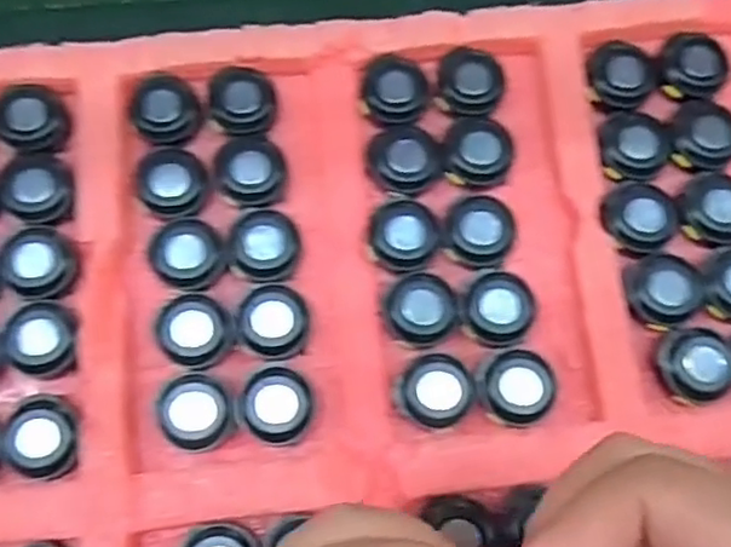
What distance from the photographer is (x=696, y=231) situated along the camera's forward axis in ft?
1.016

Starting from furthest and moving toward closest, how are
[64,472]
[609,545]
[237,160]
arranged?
[237,160] > [64,472] > [609,545]

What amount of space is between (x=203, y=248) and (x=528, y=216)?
0.132 meters

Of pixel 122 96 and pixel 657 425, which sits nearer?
pixel 657 425

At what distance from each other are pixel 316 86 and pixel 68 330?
14.1 centimetres

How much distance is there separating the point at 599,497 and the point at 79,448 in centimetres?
19.3

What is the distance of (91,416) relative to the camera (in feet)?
0.932

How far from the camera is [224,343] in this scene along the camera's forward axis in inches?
11.51

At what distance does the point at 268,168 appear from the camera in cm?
30.7

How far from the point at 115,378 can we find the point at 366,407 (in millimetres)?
96

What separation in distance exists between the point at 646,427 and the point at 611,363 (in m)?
0.027

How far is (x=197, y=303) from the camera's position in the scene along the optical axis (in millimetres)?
292

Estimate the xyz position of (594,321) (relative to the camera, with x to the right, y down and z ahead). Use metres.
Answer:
(0.090, 0.019, 0.298)

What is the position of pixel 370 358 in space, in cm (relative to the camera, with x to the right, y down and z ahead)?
(0.2, 3.3, 29.7)

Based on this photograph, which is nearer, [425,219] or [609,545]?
[609,545]

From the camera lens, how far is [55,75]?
1.049 feet

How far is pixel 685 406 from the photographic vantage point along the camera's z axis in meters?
0.292

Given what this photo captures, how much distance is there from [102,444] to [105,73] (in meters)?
0.151

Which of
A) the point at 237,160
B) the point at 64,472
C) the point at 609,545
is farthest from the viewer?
the point at 237,160

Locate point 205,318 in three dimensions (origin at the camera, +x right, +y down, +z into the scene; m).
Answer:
(-0.061, 0.017, 0.291)

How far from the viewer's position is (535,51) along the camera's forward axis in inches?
12.84

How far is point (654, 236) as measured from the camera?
30.3cm
